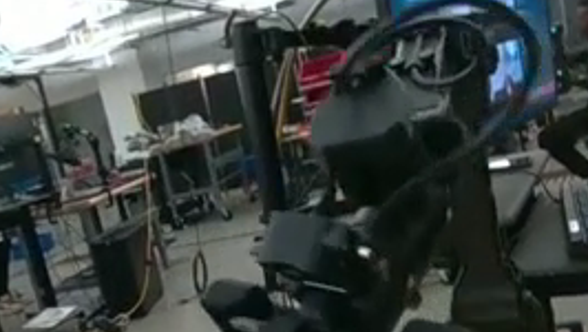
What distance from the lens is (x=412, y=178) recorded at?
17.51 inches

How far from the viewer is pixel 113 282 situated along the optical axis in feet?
14.772

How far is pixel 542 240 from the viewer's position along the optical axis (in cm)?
123.8

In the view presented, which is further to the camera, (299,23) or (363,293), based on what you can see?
(299,23)

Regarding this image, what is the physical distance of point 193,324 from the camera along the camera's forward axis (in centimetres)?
408.6

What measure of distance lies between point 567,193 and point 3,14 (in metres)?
4.737

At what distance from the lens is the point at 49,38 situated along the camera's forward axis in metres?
5.266

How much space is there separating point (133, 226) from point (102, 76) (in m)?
1.339

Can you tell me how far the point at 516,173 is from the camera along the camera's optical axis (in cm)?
161.5

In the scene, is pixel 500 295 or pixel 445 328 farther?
pixel 500 295

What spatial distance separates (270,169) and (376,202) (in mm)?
890

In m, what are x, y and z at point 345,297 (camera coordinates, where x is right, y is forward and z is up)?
(0.029, 0.419, -0.077)

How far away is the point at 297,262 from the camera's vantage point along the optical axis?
1.284 ft

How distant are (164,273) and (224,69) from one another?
162.4cm

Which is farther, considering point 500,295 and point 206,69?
point 206,69

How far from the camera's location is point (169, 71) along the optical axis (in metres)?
5.431

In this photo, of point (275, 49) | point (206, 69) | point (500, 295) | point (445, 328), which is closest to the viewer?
point (445, 328)

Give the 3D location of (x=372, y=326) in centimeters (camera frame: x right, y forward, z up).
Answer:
(4.5, 42.0, -9.4)

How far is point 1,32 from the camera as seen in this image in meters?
5.177

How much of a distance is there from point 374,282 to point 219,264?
4456mm

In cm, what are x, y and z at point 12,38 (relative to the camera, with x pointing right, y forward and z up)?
(-208.3, 520.5, 94.1)

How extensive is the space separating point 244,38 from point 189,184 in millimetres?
4405

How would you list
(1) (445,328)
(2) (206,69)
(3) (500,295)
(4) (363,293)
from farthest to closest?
(2) (206,69), (3) (500,295), (4) (363,293), (1) (445,328)
